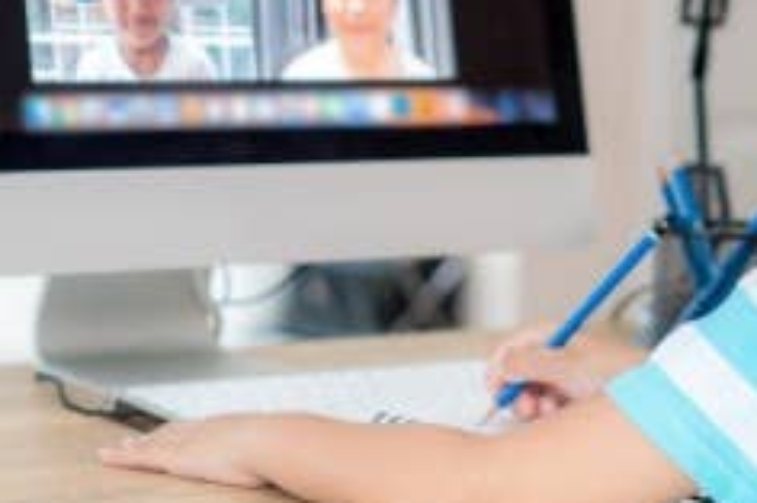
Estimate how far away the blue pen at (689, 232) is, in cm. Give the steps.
Opposite edges: (668, 172), (710, 280)
Real size parallel to the image plane ≈ 8.0 cm
Apparent size = √((710 − 668)² + (280 − 172)²) = 116 px
Focal length ≈ 2350 px
Depth = focal length × real size ÷ apparent size = 2350 × 8.0 ÷ 116 = 162.1 cm
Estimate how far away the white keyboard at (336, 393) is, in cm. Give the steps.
Opposite edges: (117, 395), (492, 393)
Real size parallel to the image plane ≈ 23.0 cm
Apparent size = √((492 − 117)² + (395 − 393)²) = 375 px
Depth = focal length × real size ÷ apparent size = 2350 × 23.0 ÷ 375 = 144.1 cm
